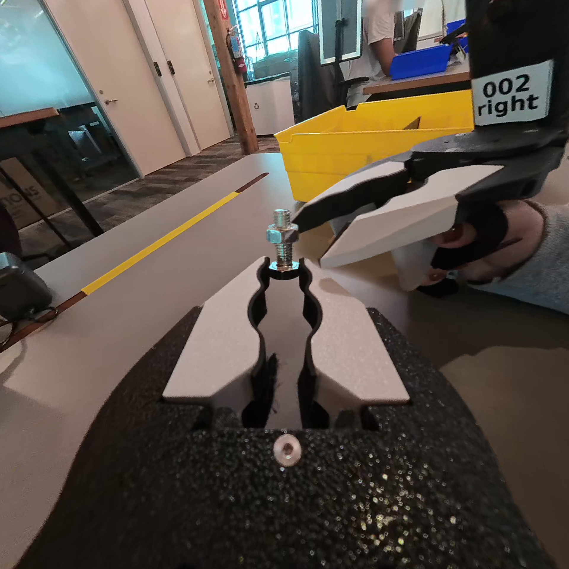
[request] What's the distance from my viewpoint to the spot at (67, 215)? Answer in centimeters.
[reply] 281.2
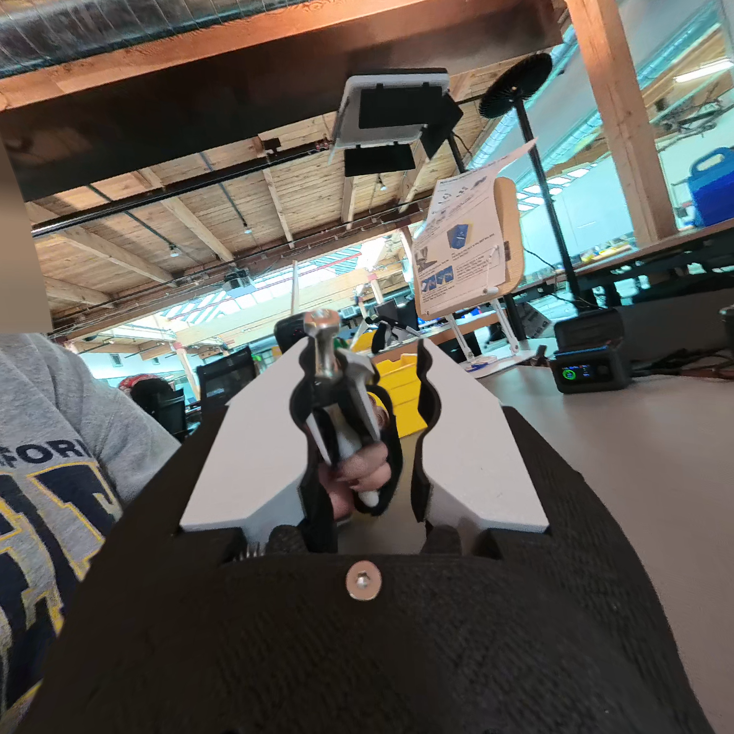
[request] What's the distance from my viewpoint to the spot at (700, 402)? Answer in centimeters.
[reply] 28.0
